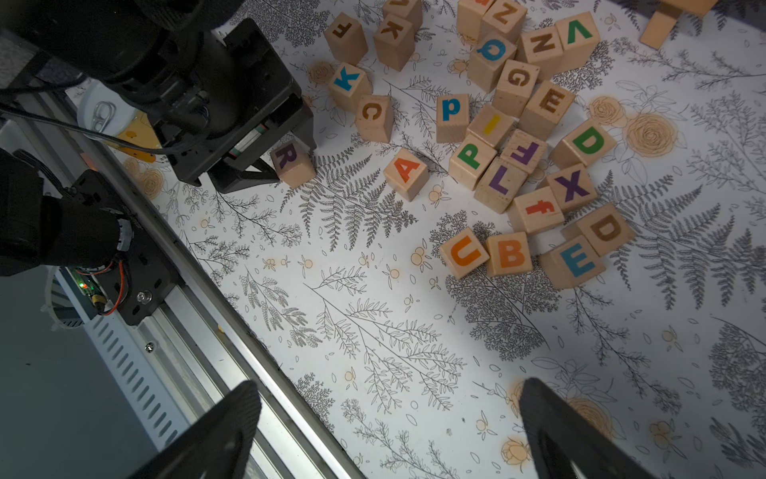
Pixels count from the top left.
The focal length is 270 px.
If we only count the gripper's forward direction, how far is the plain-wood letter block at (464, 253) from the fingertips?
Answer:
roughly 12.9 centimetres
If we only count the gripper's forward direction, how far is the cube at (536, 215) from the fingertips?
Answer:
roughly 13.8 centimetres
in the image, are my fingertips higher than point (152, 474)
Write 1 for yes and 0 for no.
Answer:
1
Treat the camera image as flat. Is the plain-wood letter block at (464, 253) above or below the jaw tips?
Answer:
above
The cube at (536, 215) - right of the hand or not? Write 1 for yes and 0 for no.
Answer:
1
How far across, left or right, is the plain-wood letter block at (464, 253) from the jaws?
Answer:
right 6.1 centimetres
